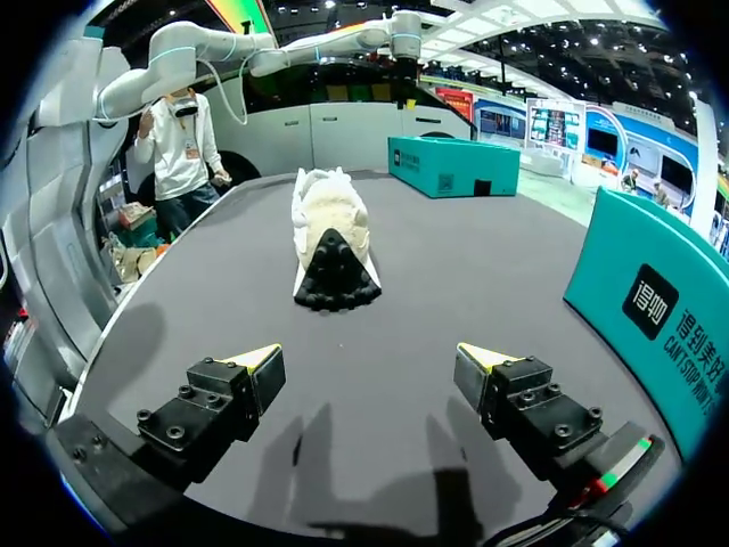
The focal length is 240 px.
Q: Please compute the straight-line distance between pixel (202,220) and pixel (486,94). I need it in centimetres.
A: 692.2
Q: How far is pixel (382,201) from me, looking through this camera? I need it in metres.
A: 0.551
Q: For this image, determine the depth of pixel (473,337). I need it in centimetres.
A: 19.7
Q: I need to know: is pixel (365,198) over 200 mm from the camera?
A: yep
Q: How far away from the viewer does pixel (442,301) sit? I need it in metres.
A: 0.244
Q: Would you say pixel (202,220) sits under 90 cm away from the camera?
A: yep
